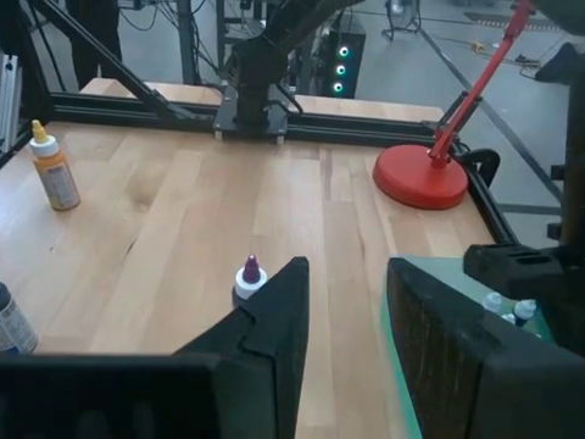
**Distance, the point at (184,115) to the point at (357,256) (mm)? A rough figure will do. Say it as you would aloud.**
four hundred five millimetres

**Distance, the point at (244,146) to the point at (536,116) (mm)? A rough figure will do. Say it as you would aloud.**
three thousand seventy-four millimetres

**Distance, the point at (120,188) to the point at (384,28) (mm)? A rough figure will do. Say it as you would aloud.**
four thousand four hundred eighty-one millimetres

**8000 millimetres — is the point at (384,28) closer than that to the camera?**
yes

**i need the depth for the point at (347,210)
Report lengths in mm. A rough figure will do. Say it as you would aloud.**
five hundred seventy-three millimetres

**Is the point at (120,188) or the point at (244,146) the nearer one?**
the point at (120,188)

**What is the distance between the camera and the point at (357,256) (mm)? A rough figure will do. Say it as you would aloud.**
five hundred three millimetres

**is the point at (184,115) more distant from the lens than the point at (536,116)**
no

